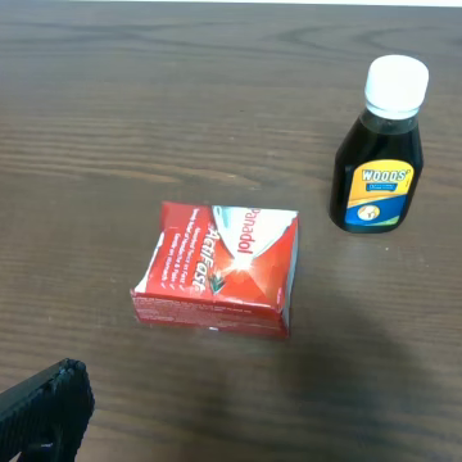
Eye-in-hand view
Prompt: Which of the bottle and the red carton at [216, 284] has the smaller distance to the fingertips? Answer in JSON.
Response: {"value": "red carton"}

